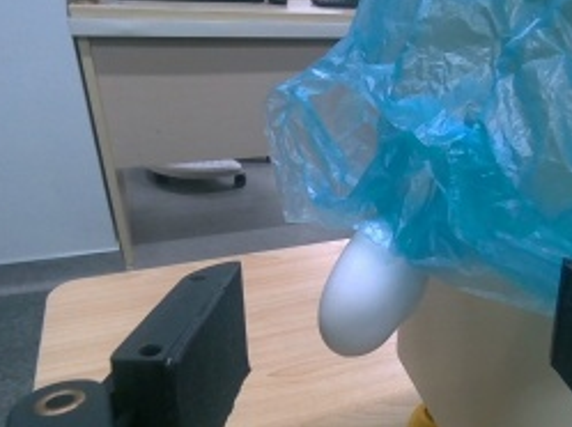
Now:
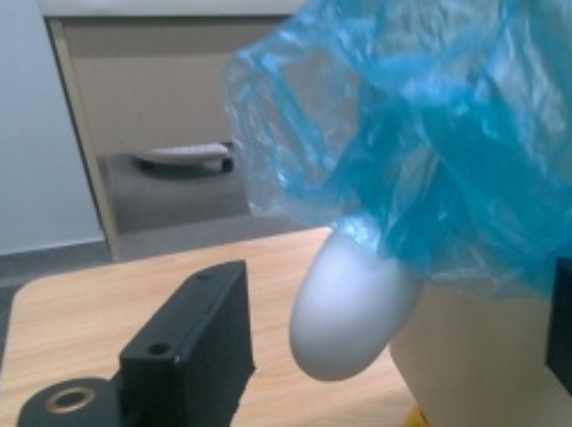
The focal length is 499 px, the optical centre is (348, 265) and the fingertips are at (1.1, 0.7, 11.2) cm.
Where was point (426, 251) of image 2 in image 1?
[428, 252]
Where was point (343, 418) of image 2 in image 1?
[351, 416]
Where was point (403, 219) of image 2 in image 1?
[410, 224]
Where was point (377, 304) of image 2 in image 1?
[390, 292]
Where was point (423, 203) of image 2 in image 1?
[427, 212]
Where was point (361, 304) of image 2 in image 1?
[378, 290]
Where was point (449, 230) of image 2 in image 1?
[445, 233]
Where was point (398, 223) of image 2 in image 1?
[406, 228]
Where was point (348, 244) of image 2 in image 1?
[366, 243]
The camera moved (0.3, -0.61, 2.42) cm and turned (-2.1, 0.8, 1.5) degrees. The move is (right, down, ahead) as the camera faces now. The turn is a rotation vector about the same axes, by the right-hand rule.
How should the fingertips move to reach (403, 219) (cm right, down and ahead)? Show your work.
In image 1: (410, 224)
Lens distortion: small
Without the rotation = (410, 224) rotated by (2.1, -0.8, -1.5) degrees = (402, 204)
Shift in y = 204 − 219 = -15 px
Pixels from centre = 204 − 265 = -61 px
Depth = (focal length × move down − pixels from centre × move ahead) ÷ shift = (499 × (-0.61) − (-61) × 2.42) ÷ (-15) = (-304.39 − (-147.62)) ÷ (-15) = -156.77 ÷ (-15) = 10.5 cm
Right of the camera = (x − centre x) × depth ÷ focal length = (403 − 348) × 10.5 ÷ 499 = 1.2 cm
Down from the camera = (y − centre y) × depth ÷ focal length = (219 − 265) × 10.5 ÷ 499 = -1.0 cm
Offset = (right, down, depth) − fingertips = (1.2, -1.0, 10.5) − (1.1, 0.7, 11.2) = (0.1, -1.7, -0.7) cm
Would the fingertips close on that exact spot? no
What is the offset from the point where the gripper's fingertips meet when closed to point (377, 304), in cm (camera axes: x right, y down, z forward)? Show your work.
In image 1: (390, 292)
Lens distortion: small
Without the rotation = (390, 292) rotated by (2.1, -0.8, -1.5) degrees = (383, 273)
Shift in y = 273 − 304 = -31 px
Pixels from centre = 273 − 265 = 8 px
Depth = (focal length × move down − pixels from centre × move ahead) ÷ shift = (499 × (-0.61) − 8 × 2.42) ÷ (-31) = (-304.39 − 19.36) ÷ (-31) = -323.75 ÷ (-31) = 10.4 cm
Right of the camera = (x − centre x) × depth ÷ focal length = (377 − 348) × 10.4 ÷ 499 = 0.6 cm
Down from the camera = (y − centre y) × depth ÷ focal length = (304 − 265) × 10.4 ÷ 499 = 0.8 cm
Offset = (right, down, depth) − fingertips = (0.6, 0.8, 10.4) − (1.1, 0.7, 11.2) = (-0.5, 0.1, -0.8) cm
Would the fingertips close on that exact spot? yes
